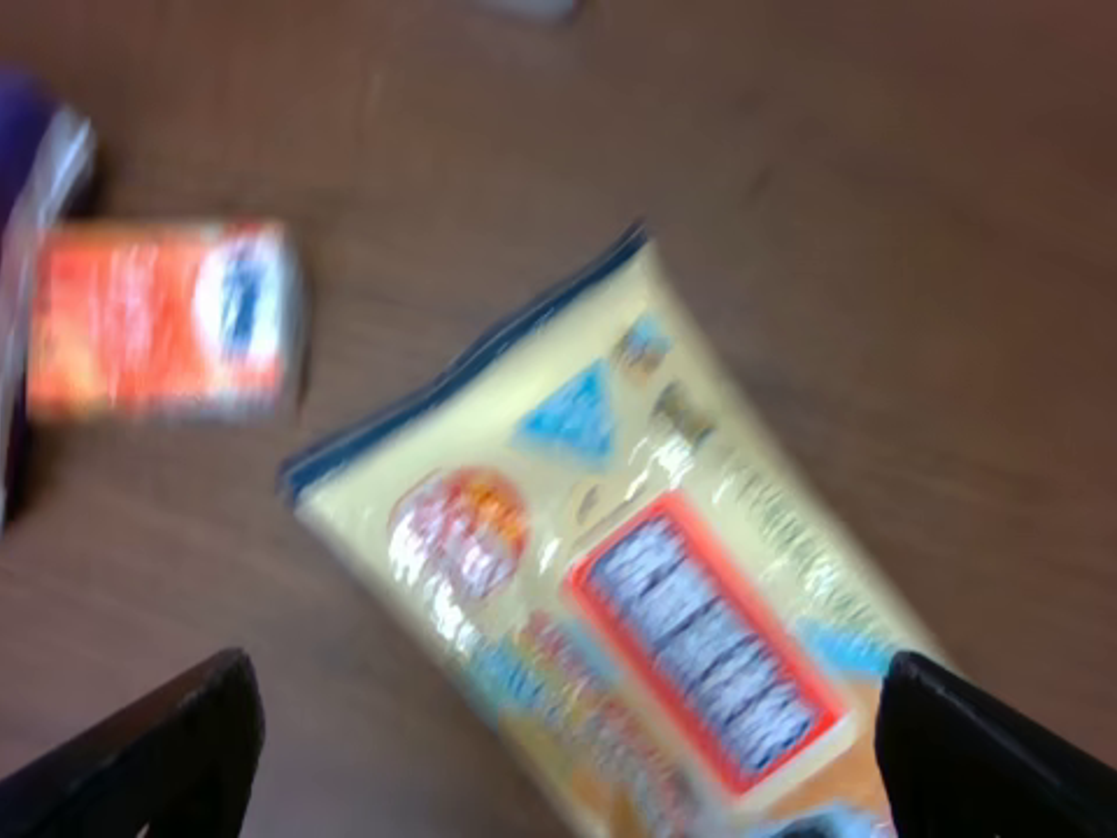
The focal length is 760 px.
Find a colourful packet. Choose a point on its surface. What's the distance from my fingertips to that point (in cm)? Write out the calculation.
Where the fingertips would meet: at (564, 692), depth ~ 9.5 cm
Colourful packet: at (166, 301), depth ~ 22.2 cm
Ahead = object depth - fingertip depth = 22.2 - 9.5 = 12.7 cm
Right of the fingertips ~ -11.8 cm
Down from the fingertips ~ -6.9 cm
Straight-line distance = sqrt(ahead**2 + right**2 + down**2) = sqrt(12.7**2 + (-11.8)**2 + (-6.9)**2) = 18.7 cm
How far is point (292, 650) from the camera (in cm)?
24.1
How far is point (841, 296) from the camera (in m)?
0.272
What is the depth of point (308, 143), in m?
0.259
